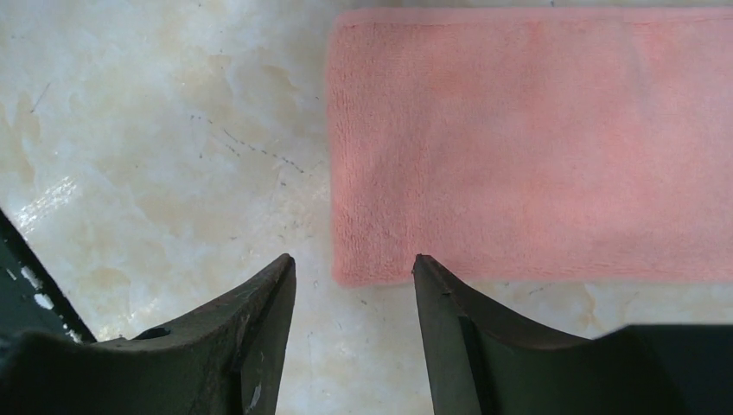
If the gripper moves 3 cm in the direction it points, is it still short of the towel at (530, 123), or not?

yep

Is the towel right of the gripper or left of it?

right

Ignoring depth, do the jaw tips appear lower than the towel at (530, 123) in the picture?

yep

